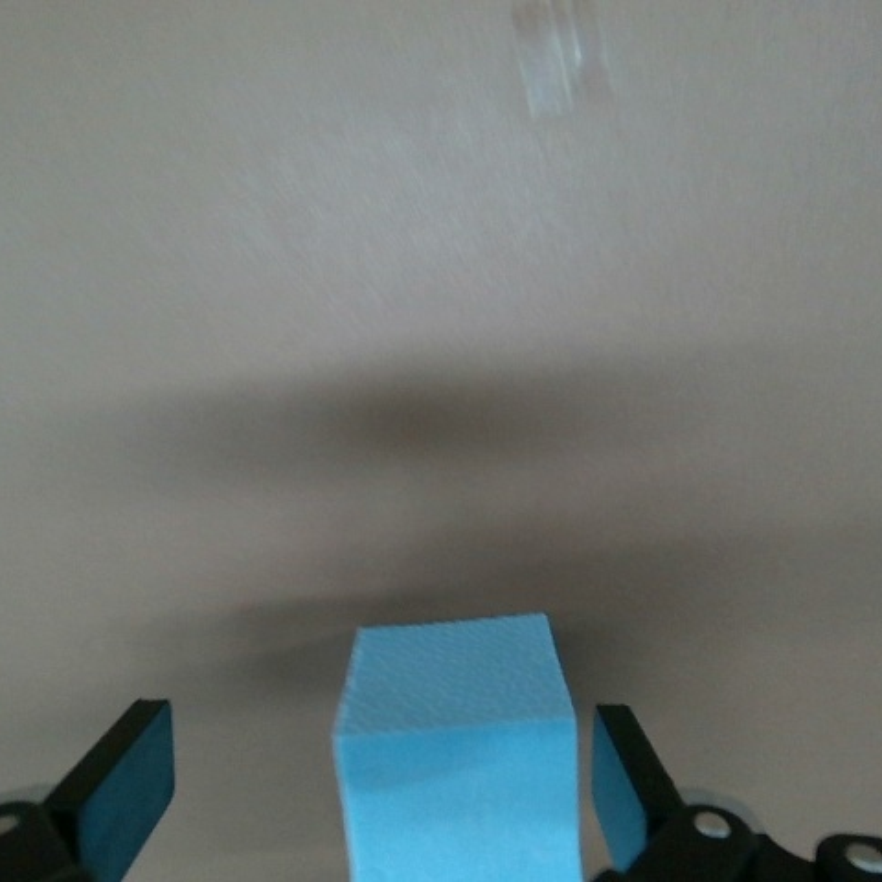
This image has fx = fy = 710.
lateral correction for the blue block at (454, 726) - 16 mm right
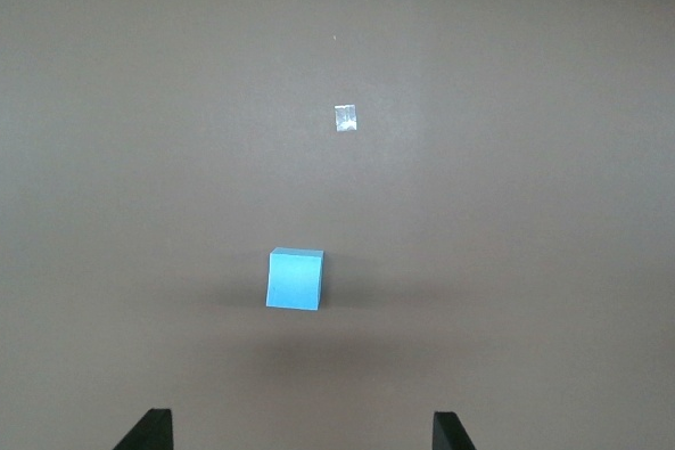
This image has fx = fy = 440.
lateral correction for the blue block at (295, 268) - 32 mm left
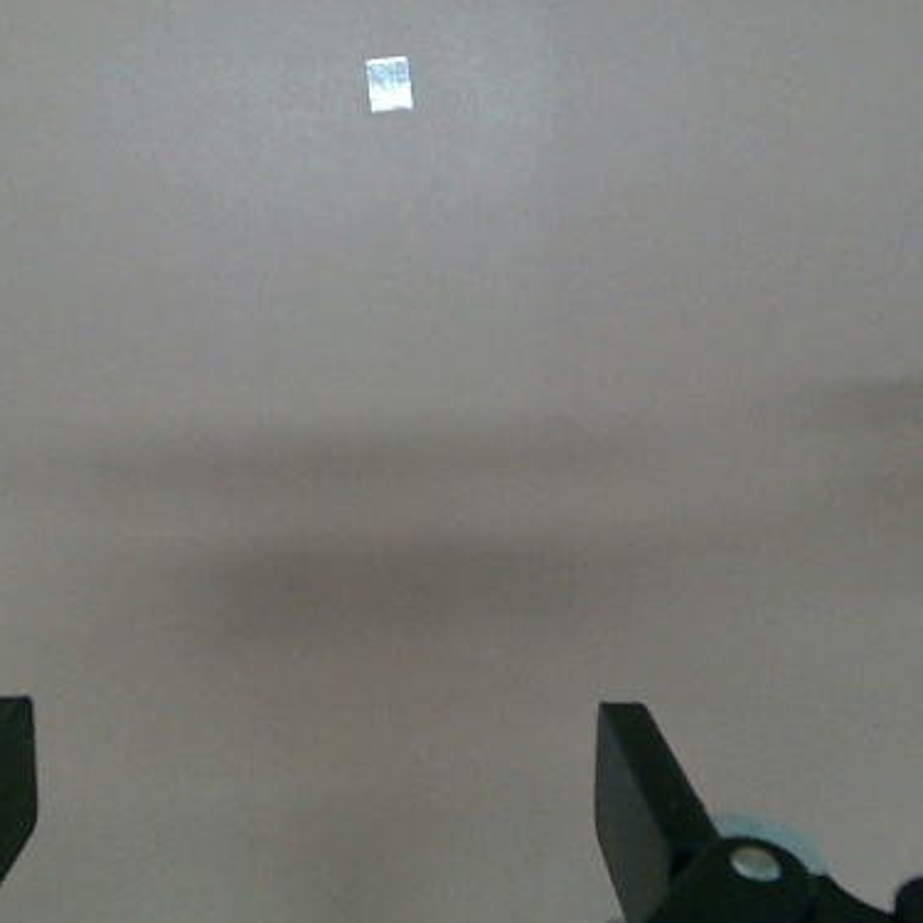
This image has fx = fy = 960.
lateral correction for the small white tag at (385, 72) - 13 mm right
